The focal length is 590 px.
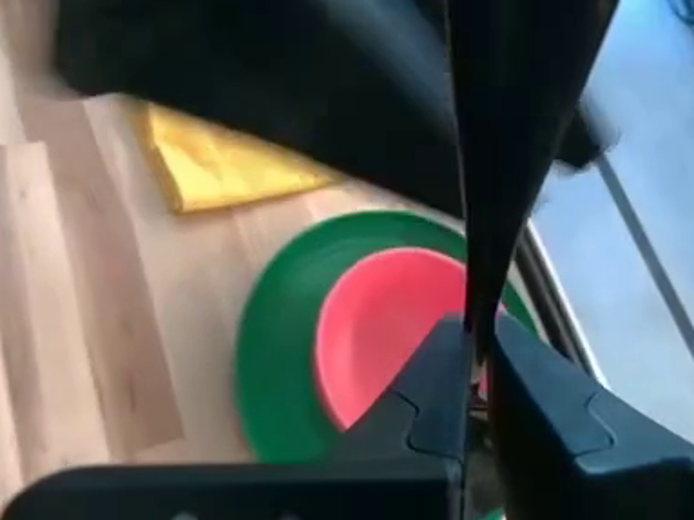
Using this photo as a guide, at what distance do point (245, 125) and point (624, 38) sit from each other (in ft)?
9.588

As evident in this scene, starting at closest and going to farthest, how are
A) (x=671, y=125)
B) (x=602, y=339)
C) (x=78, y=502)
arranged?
(x=78, y=502) < (x=602, y=339) < (x=671, y=125)

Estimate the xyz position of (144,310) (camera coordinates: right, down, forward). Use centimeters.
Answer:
(-14.2, 3.6, 44.2)

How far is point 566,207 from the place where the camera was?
198.1cm

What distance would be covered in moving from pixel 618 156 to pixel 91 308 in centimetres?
222.2

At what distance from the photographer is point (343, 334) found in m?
0.454

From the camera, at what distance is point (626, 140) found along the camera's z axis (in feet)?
7.441

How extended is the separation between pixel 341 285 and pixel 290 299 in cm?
6.6

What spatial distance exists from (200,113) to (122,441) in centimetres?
33.2

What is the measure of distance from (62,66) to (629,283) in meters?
2.118

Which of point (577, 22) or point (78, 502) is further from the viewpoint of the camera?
point (577, 22)

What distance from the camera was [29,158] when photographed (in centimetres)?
46.2

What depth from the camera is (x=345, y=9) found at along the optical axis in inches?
4.50

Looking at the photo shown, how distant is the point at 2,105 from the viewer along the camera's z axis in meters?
0.473

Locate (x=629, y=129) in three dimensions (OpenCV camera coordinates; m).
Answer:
(1.175, -0.542, 2.297)

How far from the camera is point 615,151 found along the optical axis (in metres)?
2.217

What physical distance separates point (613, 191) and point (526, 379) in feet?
7.502

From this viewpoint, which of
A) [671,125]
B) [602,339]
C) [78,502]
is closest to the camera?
[78,502]

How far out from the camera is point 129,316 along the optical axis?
0.437 metres

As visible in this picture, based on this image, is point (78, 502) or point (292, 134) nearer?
point (78, 502)

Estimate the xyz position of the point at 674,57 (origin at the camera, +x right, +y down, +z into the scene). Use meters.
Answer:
(1.580, -0.980, 2.619)

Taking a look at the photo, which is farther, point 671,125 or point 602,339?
point 671,125

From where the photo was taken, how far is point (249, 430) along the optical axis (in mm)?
413
